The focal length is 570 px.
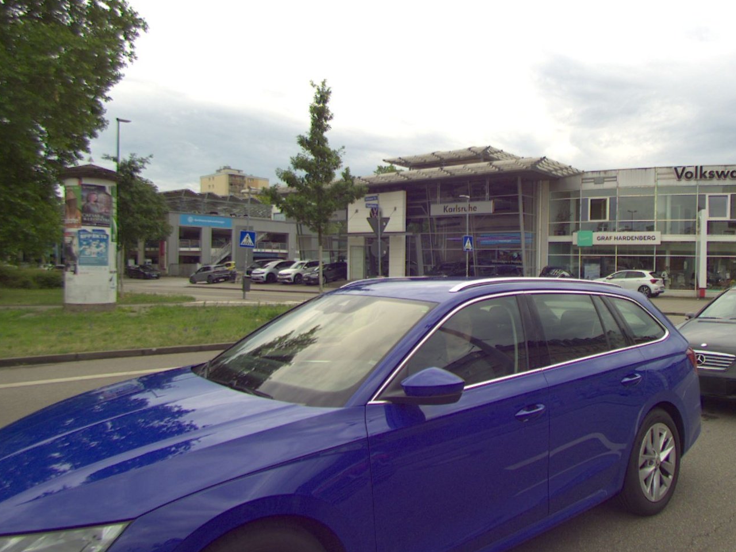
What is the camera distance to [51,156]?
88.5 feet

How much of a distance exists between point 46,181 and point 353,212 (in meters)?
20.6

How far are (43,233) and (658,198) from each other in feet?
102

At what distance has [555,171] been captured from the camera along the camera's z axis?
3390 centimetres

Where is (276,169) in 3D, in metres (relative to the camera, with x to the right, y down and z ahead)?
(-2.70, -3.09, 17.46)

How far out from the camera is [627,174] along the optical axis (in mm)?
32695

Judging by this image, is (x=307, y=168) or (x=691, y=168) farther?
(x=691, y=168)

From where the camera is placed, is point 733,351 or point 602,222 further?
point 602,222

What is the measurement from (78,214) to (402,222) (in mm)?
24285

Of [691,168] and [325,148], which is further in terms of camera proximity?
[691,168]

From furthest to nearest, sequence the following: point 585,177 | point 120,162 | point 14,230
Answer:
point 585,177
point 120,162
point 14,230

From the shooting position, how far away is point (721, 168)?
30.4 m

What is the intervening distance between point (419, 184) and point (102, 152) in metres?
23.8

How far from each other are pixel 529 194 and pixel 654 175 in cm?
761

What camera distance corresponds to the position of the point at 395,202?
1557 inches

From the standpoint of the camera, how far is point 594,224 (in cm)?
3559

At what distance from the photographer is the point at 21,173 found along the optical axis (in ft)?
84.2

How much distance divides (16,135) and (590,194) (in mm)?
31326

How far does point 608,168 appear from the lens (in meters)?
33.3

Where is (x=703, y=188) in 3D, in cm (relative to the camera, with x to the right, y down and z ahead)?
(1977, -496, 3190)

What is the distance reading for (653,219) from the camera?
3522 centimetres

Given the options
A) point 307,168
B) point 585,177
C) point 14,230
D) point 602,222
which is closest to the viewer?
point 307,168

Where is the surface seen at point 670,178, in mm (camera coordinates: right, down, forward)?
(17548, -5412, 31526)
